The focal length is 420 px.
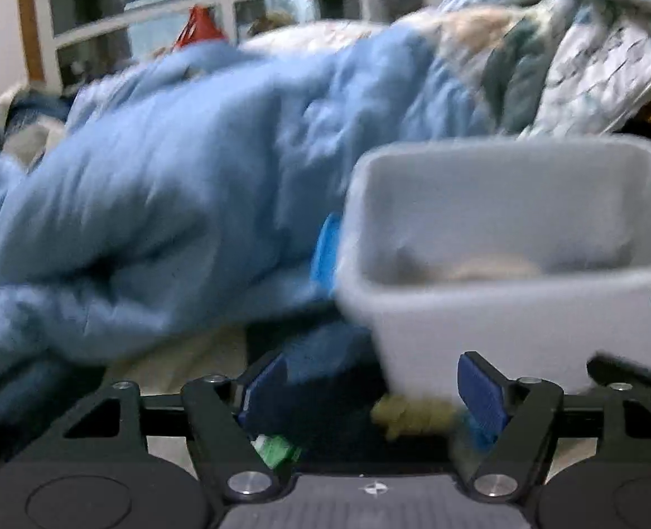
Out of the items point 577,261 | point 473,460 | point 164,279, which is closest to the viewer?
point 473,460

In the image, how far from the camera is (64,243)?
0.299 meters

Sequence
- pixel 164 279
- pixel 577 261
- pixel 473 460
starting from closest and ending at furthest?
pixel 473 460, pixel 164 279, pixel 577 261

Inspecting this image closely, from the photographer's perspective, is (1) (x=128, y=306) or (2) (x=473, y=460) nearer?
(2) (x=473, y=460)

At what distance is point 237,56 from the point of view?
46.5cm

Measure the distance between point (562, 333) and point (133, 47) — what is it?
8.368ft

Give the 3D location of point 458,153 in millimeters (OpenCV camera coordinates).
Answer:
(109, -93, 324)

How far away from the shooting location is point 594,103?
359 mm

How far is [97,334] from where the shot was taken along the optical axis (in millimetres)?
315

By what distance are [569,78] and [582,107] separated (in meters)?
0.040

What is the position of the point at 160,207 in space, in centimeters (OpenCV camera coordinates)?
(-12.1, -4.1, 28.6)

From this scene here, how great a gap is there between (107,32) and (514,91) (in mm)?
2345

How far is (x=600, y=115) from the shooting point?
1.170 feet

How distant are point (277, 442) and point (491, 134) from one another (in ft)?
1.165

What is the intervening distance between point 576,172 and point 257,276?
294 mm

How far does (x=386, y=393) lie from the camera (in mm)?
311

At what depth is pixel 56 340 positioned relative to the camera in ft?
1.035

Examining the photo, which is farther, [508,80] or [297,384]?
[508,80]

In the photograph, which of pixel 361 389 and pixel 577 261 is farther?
pixel 577 261

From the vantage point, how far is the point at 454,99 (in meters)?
0.381

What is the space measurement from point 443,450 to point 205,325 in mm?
217

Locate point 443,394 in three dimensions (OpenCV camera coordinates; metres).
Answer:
(0.082, 0.093, 0.277)

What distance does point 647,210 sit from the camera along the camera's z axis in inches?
11.31
